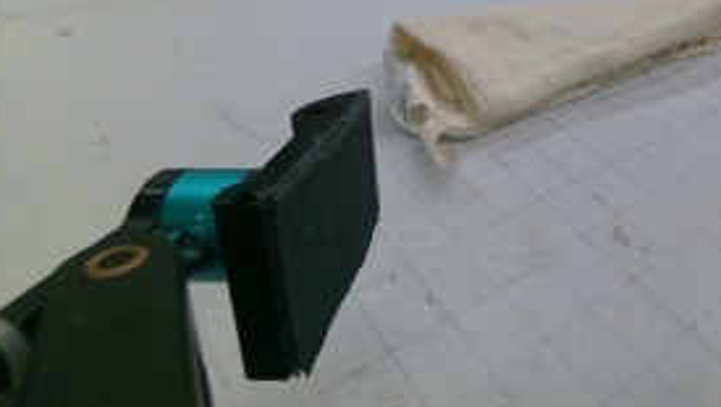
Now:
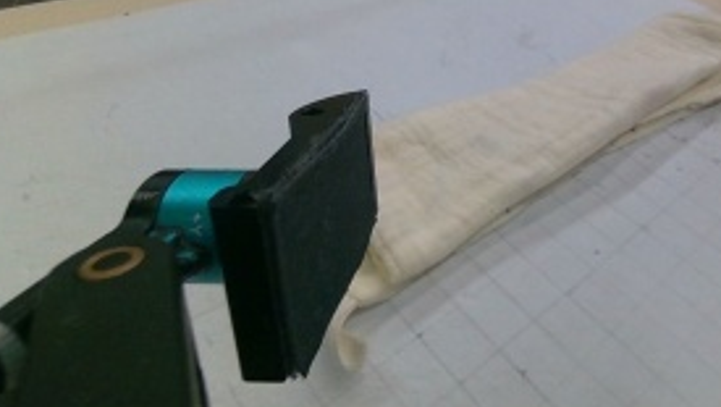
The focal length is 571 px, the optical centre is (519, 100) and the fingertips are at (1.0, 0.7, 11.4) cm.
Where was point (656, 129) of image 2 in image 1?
out of view
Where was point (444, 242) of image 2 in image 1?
[527, 93]
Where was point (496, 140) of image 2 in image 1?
[574, 28]
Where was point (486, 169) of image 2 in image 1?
[564, 46]
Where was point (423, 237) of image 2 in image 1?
[508, 87]
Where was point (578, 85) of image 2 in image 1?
[649, 0]
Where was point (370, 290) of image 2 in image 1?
[461, 123]
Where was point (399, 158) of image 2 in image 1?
[486, 35]
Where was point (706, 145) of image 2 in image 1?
out of view
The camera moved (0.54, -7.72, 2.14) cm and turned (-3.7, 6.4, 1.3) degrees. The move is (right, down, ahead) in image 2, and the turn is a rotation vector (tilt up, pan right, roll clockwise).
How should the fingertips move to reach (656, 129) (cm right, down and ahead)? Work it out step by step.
Same point in image 1: out of view, so can't triangulate
Depth by eye ≈ 34.7 cm
Right of the camera = (x - centre x) × depth / focal length = (656 - 519) × 34.7 / 571 = 8.3 cm
Down from the camera = (y - centre y) × depth / focal length = (129 - 100) × 34.7 / 571 = 1.8 cm
From the fingertips = (right, down, depth) - fingertips = (8.3, 1.8, 34.7) - (1.0, 0.7, 11.4) = (7.3, 1.1, 23.3) cm
Between the fingers? no
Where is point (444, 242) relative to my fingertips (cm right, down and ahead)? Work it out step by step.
Same point in image 1: (527, 93)
Lens distortion: small
Corrected for the turn = (527, 93) rotated by (3.7, -6.4, -1.3) degrees = (462, 56)
Parallax in y = 56 - 242 = -186 px
Pixels from centre = 56 - 100 = -44 px
Depth = (focal length × move down - pixels from centre × move ahead) / parallax = (571 × (-7.72) - (-44) × 2.14) / (-186) = (-4408.12 - (-94.16)) / (-186) = -4313.96 / (-186) = 23.2 cm
Right of the camera = (x - centre x) × depth / focal length = (444 - 519) × 23.2 / 571 = -3.0 cm
Down from the camera = (y - centre y) × depth / focal length = (242 - 100) × 23.2 / 571 = 5.8 cm
From the fingertips = (right, down, depth) - fingertips = (-3.0, 5.8, 23.2) - (1.0, 0.7, 11.4) = (-4.0, 5.1, 11.8) cm
Between the fingers? no
